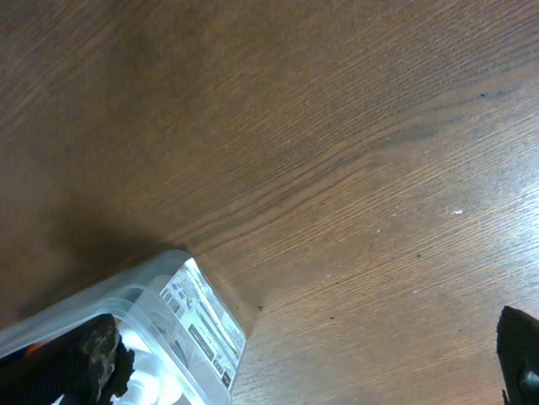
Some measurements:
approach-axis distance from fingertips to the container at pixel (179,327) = 11.7 cm
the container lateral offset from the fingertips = 7.9 cm to the left
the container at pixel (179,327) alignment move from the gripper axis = 7.9 cm to the left, 11.0 cm down
